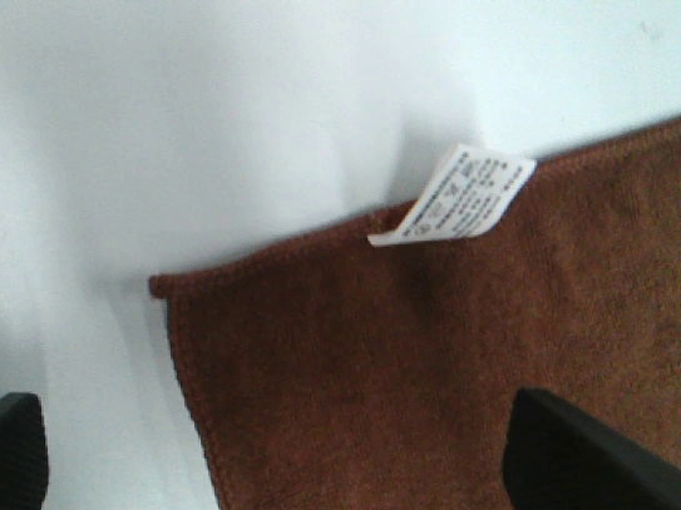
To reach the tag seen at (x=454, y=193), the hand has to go right.
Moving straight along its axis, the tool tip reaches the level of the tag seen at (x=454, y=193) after 31 mm.
